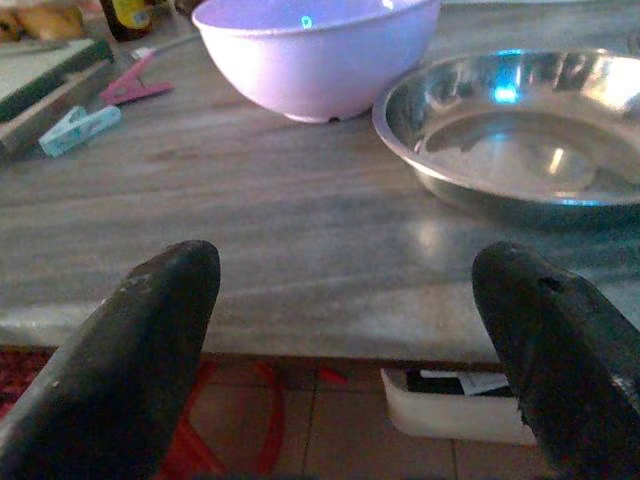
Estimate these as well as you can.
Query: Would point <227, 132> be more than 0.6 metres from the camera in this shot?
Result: no
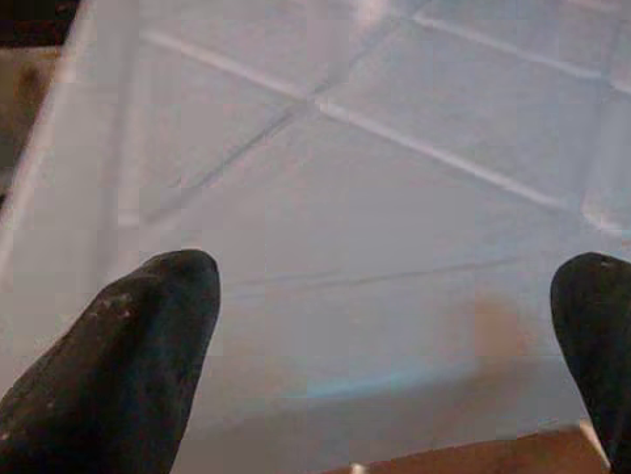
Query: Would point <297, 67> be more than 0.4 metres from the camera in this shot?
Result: no
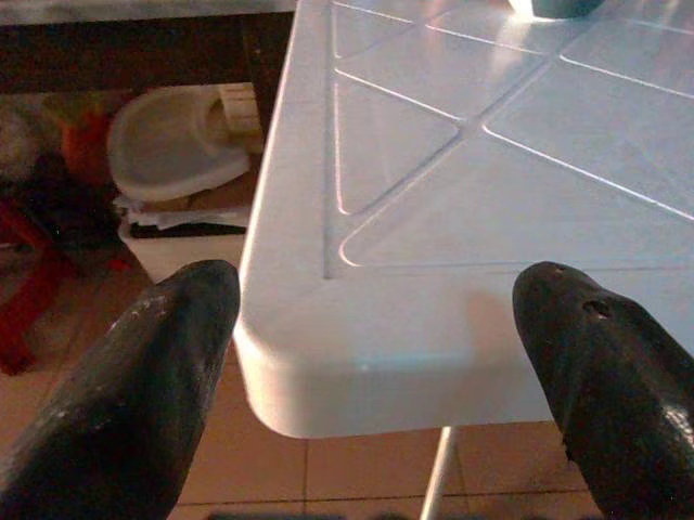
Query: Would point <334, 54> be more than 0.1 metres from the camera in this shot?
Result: yes
